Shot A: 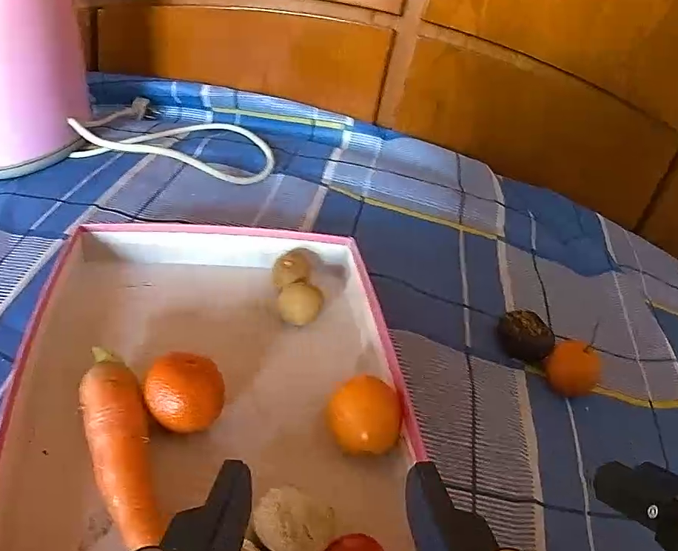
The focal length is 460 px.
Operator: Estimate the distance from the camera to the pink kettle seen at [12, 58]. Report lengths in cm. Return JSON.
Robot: {"estimate_cm": 30.2}
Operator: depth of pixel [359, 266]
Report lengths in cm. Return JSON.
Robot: {"estimate_cm": 28.9}
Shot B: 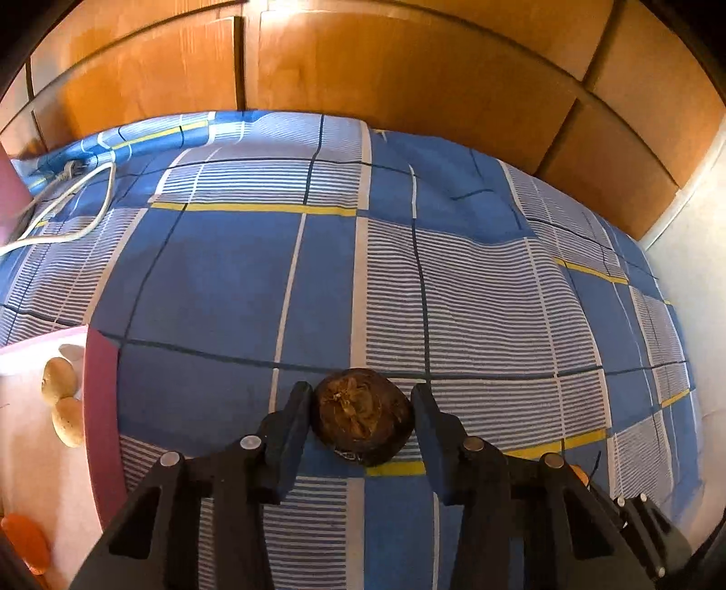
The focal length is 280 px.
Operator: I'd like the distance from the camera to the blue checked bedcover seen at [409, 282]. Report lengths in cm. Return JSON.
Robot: {"estimate_cm": 16.5}
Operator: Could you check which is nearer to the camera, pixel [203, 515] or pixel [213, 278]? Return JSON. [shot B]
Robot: {"estimate": "pixel [203, 515]"}
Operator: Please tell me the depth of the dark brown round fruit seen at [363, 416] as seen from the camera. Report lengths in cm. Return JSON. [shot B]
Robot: {"estimate_cm": 10.4}
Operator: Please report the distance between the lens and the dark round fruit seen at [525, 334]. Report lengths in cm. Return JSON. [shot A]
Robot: {"estimate_cm": 29.5}
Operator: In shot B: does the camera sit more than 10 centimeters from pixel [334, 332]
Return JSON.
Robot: {"estimate": true}
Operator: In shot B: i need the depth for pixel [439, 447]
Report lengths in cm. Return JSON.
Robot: {"estimate_cm": 7.7}
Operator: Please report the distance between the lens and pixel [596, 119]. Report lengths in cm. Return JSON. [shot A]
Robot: {"estimate_cm": 47.5}
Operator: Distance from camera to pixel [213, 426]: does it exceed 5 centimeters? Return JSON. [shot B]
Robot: {"estimate": true}
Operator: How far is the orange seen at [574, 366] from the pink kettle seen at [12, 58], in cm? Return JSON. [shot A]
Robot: {"estimate_cm": 52.5}
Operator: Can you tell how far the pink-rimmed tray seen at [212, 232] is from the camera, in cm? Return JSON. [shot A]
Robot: {"estimate_cm": 28.7}
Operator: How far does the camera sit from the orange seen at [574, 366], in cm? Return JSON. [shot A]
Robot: {"estimate_cm": 27.4}
